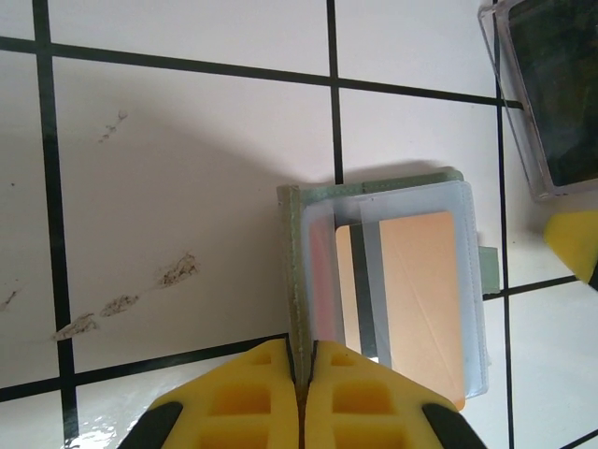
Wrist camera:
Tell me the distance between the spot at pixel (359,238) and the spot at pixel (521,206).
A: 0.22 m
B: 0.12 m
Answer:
B
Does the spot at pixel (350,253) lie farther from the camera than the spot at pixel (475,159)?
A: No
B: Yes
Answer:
A
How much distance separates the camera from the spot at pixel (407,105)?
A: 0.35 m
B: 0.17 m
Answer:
B
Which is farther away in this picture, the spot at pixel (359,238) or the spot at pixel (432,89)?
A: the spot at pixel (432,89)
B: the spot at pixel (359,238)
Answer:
A
